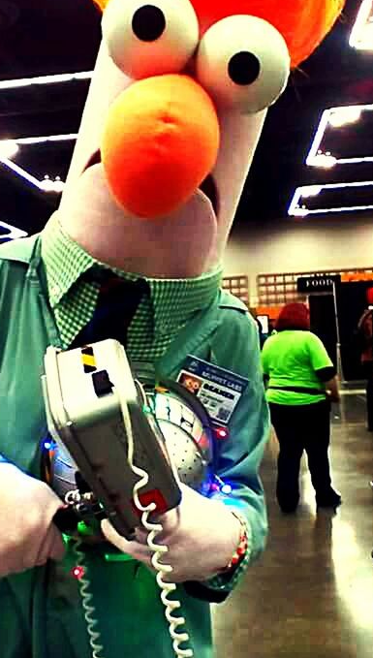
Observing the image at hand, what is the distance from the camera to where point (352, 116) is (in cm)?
668

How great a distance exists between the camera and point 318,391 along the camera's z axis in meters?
4.04

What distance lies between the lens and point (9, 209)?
9.67 m

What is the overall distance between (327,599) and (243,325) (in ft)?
7.35

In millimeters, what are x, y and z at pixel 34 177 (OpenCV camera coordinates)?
(-1741, -1727, 8106)

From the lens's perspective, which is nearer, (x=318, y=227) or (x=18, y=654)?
(x=18, y=654)

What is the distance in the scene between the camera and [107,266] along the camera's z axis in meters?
0.81

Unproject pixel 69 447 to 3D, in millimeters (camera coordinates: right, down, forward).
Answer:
(-97, 98, 579)

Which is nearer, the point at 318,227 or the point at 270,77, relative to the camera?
the point at 270,77

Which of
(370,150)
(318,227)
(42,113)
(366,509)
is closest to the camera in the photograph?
(366,509)

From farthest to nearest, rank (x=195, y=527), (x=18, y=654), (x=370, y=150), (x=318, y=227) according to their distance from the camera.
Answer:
1. (x=318, y=227)
2. (x=370, y=150)
3. (x=18, y=654)
4. (x=195, y=527)

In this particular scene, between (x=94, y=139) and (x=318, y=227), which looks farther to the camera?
(x=318, y=227)

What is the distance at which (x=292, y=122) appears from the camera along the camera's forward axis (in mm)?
6258

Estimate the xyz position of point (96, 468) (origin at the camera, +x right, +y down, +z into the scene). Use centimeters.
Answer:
(-8, 12, 58)

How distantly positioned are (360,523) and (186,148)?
3.45 metres

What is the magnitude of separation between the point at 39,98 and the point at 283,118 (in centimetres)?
212

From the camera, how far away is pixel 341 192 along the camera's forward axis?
10088 mm

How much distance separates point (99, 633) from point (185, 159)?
0.52 metres

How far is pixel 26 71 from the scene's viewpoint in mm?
4756

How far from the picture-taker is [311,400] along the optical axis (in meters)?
4.04

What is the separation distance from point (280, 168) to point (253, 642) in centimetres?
636

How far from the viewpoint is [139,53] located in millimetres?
711

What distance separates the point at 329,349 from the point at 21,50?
24.8ft
